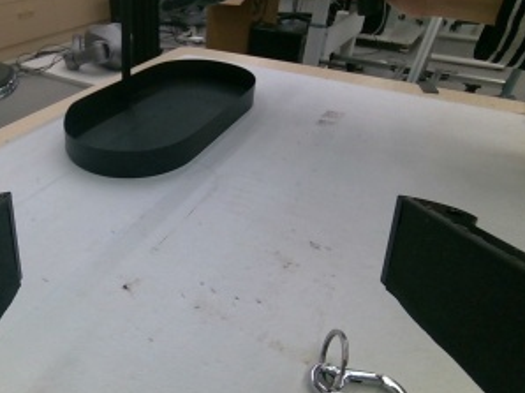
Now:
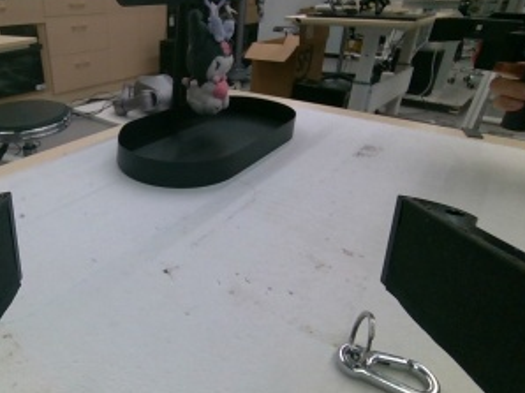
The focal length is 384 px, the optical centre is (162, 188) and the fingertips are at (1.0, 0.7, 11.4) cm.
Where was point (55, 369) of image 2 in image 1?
out of view
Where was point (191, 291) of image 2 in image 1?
[153, 310]
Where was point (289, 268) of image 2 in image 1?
[256, 271]
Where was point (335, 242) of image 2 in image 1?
[302, 234]
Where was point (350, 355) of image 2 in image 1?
[322, 375]
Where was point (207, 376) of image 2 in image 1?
out of view
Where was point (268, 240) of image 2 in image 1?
[233, 237]
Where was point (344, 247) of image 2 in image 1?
[311, 239]
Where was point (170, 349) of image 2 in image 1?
[134, 387]
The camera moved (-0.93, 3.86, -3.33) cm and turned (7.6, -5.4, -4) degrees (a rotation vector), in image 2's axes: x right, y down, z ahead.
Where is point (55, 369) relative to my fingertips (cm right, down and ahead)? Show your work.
In image 1: out of view, so can't triangulate
Estimated depth ≈ 21.2 cm
Right of the camera = (x - centre x) × depth / focal length = (55 - 162) × 21.2 / 384 = -5.9 cm
Down from the camera = (y - centre y) × depth / focal length = (369 - 188) × 21.2 / 384 = 10.0 cm
From the fingertips = (right, down, depth) - fingertips = (-5.9, 10.0, 21.2) - (1.0, 0.7, 11.4) = (-6.9, 9.3, 9.8) cm
Is that point where the fingertips would close? no
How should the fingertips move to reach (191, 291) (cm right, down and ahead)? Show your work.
In image 1: (153, 310)
Lens distortion: small
Without the rotation = (153, 310) rotated by (-7.6, 5.4, 4) degrees = (179, 369)
Disparity in y = 369 - 291 = 78 px
Pixels from centre = 369 - 188 = 181 px
Depth = (focal length × move down - pixels from centre × move ahead) / disparity = (384 × 3.86 - 181 × (-3.33)) / 78 = (1482.24 - (-602.73)) / 78 = 2084.97 / 78 = 26.7 cm
Right of the camera = (x - centre x) × depth / focal length = (191 - 162) × 26.7 / 384 = 2.0 cm
Down from the camera = (y - centre y) × depth / focal length = (291 - 188) × 26.7 / 384 = 7.2 cm
From the fingertips = (right, down, depth) - fingertips = (2.0, 7.2, 26.7) - (1.0, 0.7, 11.4) = (1.0, 6.5, 15.3) cm
Is that point where the fingertips would close? no
